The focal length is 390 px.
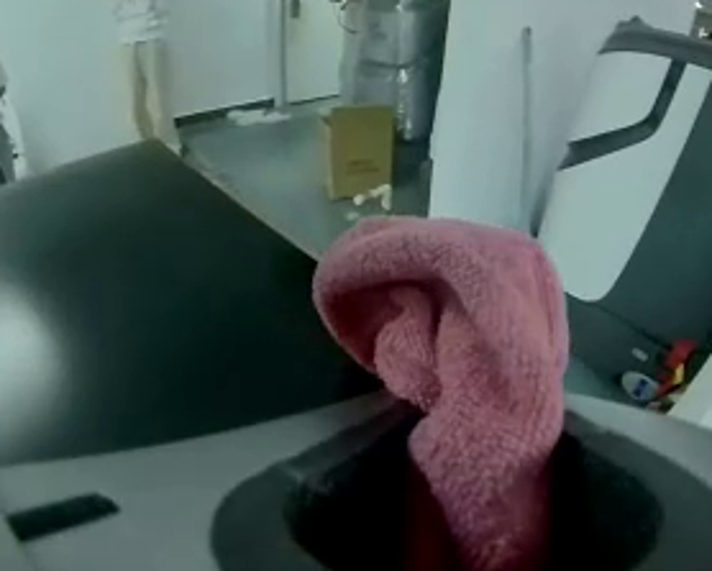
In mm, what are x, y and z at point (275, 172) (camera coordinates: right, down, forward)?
(-538, -704, 2497)

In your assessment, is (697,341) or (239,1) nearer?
(697,341)

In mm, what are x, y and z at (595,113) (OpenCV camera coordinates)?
(669, -483, 884)

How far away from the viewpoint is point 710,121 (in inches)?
23.85

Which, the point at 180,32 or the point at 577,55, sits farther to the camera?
the point at 180,32

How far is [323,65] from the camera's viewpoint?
358.2 centimetres

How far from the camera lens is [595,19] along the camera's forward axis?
1.036 meters

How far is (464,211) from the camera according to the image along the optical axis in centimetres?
117.1

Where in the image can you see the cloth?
(459, 352)

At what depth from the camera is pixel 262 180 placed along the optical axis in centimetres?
244.3

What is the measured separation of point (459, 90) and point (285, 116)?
2.764 meters

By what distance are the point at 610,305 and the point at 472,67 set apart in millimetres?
855

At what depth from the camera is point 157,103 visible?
259.9 centimetres

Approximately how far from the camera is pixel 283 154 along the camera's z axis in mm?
2719

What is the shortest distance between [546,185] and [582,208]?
29.9cm

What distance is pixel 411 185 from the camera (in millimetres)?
2116

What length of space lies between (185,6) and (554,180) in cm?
304.1
